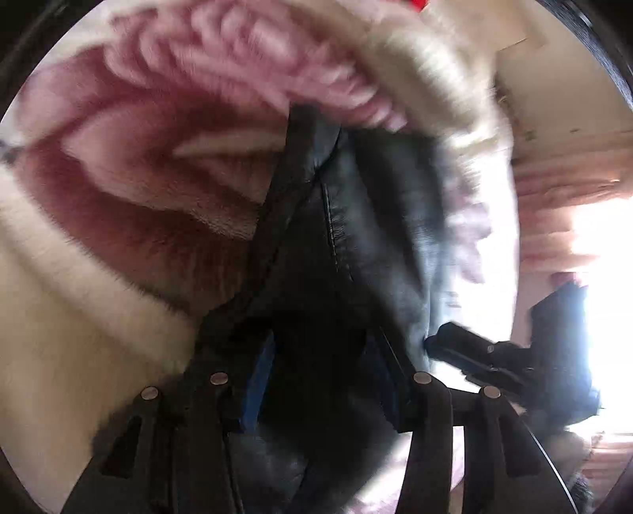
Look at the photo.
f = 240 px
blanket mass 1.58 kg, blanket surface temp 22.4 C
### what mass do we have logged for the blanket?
The blanket's mass is logged as 1.58 kg.

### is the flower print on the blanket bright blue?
No, the flower print is pink and dark red.

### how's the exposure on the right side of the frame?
overexposed, bright glare

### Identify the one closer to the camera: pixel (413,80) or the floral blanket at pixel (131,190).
That would be the floral blanket at pixel (131,190).

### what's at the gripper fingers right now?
black leather-like item

